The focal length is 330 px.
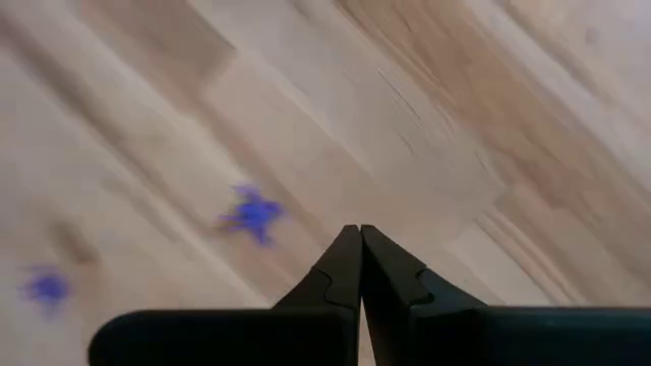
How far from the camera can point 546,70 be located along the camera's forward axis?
134 millimetres

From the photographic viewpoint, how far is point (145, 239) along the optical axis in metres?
0.181

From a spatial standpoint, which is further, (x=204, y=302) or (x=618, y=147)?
(x=204, y=302)

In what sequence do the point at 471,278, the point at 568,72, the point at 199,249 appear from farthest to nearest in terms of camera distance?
1. the point at 199,249
2. the point at 471,278
3. the point at 568,72

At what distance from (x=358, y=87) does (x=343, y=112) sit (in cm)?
1.3

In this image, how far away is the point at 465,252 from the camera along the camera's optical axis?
0.499ft

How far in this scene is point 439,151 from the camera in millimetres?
147

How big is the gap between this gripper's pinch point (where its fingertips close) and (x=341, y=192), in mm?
51

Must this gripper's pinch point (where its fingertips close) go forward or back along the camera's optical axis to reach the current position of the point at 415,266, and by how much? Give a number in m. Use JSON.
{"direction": "back", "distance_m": 0.035}

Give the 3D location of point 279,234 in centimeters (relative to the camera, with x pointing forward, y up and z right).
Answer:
(16.7, -2.6, -2.7)

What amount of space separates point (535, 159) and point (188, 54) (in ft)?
0.547

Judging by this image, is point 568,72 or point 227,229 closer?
point 568,72

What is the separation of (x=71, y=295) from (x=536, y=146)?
0.265 metres

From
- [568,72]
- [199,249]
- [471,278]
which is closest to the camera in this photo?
[568,72]

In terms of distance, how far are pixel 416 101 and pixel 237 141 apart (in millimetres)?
87

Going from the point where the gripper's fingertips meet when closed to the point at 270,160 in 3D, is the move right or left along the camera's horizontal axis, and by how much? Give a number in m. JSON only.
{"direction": "left", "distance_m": 0.041}

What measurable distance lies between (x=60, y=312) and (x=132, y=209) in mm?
90

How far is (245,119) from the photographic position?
160 millimetres

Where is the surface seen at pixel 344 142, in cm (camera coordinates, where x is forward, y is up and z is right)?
(15.3, 1.9, 0.6)

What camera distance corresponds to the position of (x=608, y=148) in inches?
5.31

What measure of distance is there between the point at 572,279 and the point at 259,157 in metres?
0.154

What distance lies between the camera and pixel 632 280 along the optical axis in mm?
142

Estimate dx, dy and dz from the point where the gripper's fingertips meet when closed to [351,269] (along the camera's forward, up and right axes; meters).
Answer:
(-0.037, -0.001, -0.006)

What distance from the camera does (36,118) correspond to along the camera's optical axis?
18.1 cm

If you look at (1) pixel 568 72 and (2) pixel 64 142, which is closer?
(1) pixel 568 72

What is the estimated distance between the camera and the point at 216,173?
16.7 centimetres

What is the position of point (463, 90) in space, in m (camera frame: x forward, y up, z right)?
(0.141, 0.039, 0.057)
